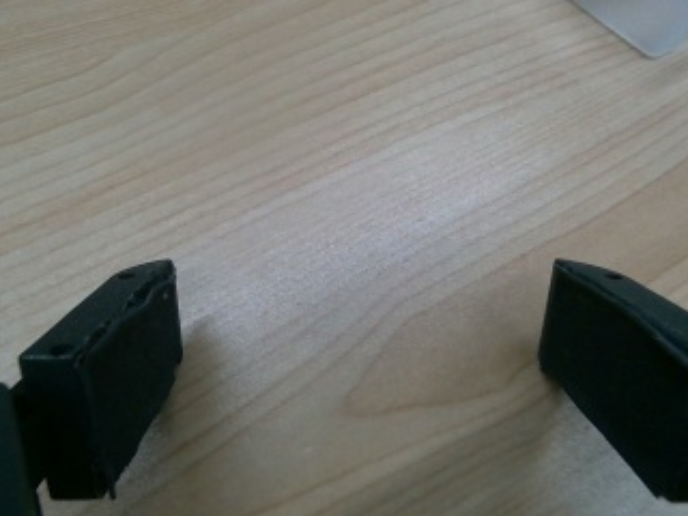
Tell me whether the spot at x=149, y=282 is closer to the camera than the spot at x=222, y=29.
yes
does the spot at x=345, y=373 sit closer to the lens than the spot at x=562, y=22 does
yes
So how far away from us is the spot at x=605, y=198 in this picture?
The spot at x=605, y=198 sits about 12.6 centimeters away.
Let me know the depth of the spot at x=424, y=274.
That's 11.3 centimeters.
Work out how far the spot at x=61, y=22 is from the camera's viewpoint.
I'd say 15.1 centimeters.
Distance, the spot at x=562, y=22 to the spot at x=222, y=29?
Around 11.3 centimeters, point to point.
